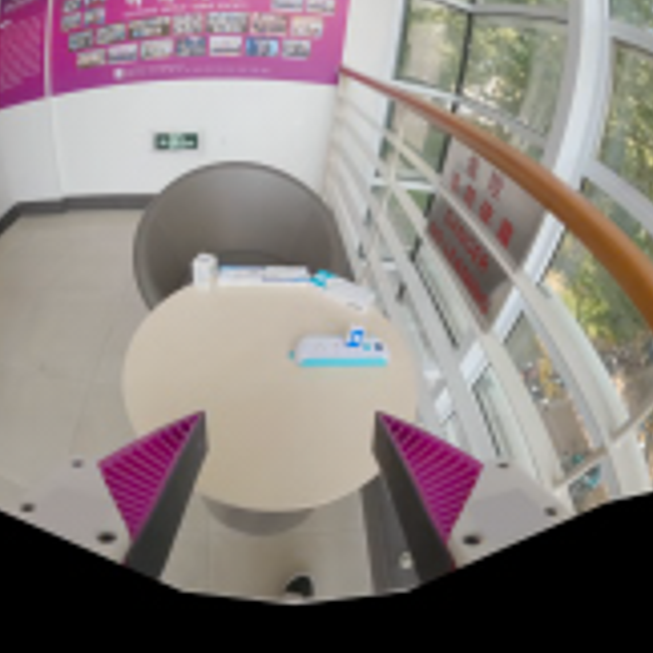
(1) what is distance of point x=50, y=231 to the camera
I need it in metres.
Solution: 2.05 meters
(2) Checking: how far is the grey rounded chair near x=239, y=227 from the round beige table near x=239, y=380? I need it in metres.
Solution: 0.90 meters
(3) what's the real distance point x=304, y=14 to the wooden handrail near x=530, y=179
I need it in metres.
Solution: 2.10 meters
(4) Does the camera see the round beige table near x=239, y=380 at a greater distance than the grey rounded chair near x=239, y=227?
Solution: No
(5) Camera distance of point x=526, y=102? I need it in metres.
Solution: 1.50 meters
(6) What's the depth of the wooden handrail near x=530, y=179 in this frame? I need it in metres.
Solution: 0.50 meters
